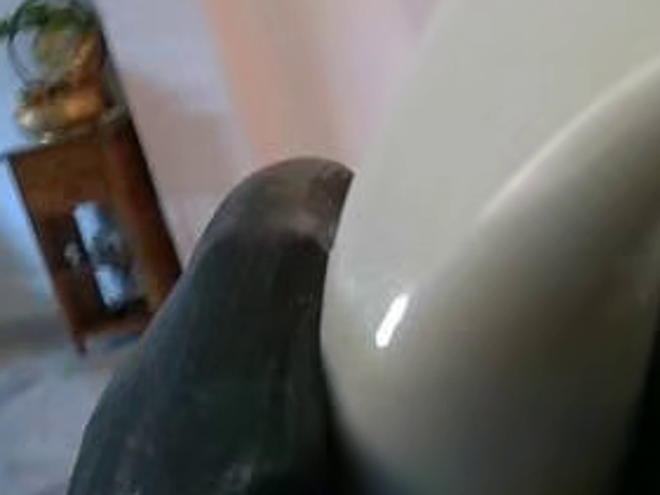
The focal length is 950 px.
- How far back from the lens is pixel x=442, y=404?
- roughly 5.6 cm
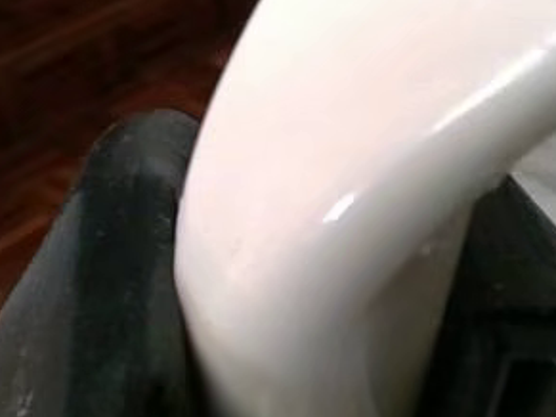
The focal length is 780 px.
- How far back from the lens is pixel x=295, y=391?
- roughly 6.1 cm
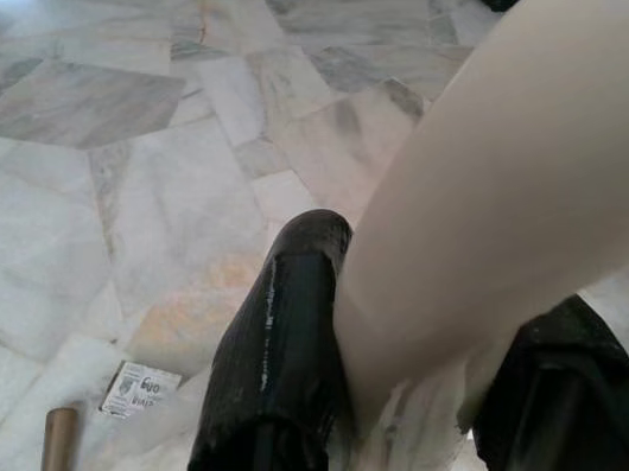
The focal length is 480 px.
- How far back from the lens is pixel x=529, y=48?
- roughly 6.0 cm
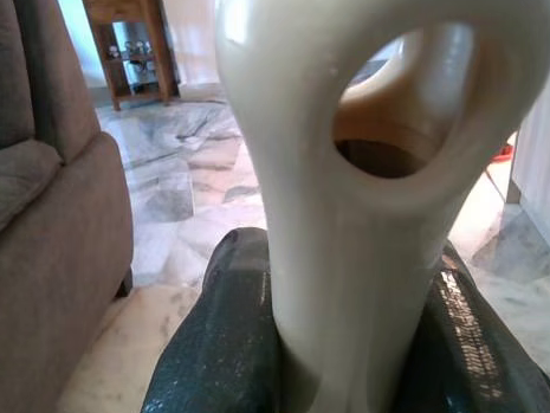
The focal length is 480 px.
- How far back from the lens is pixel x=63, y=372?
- roughly 95.1 cm
